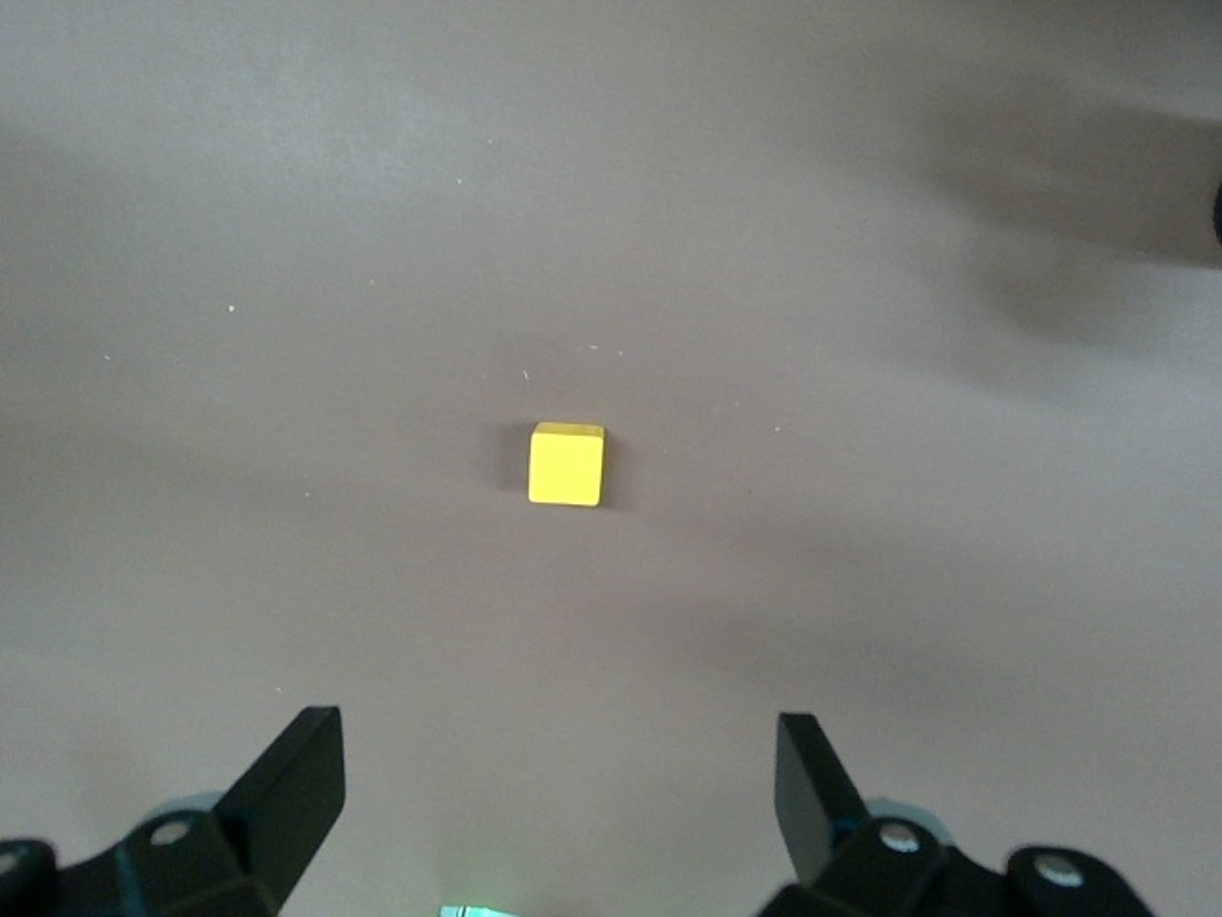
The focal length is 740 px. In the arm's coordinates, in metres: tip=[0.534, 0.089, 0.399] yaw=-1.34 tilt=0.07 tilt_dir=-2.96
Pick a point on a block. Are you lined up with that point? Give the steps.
Block: at (568, 465)
Spot straight below the gripper: (596, 450)
Gap right in the image ≈ -0.020 m
Gap up in the image ≈ -0.010 m
Image right, in the arm's axes = (cos(yaw), sin(yaw)) = (cos(-1.34), sin(-1.34)) = (0.229, -0.973)
Image up, in the arm's axes = (-sin(yaw), cos(yaw)) = (0.973, 0.229)
Move = gap right × image right + gap up × image up = -0.020 × (0.229, -0.973) + (-0.010) × (0.973, 0.229) = (-0.014, 0.017) m
Target = tip + move = (0.534, 0.089) + (-0.014, 0.017) = (0.520, 0.106) m
Distance to move = √((-0.014)² + 0.017²) = 0.022 m
Lined up (within 0.02 m)? 0.022 ≥ 0.02, so no
